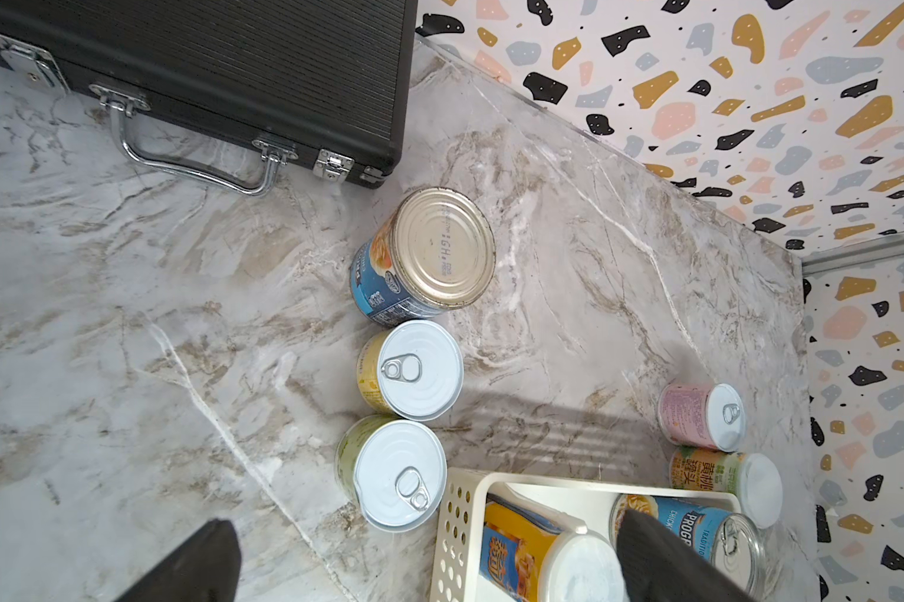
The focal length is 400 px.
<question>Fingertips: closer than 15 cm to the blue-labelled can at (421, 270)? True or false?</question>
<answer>false</answer>
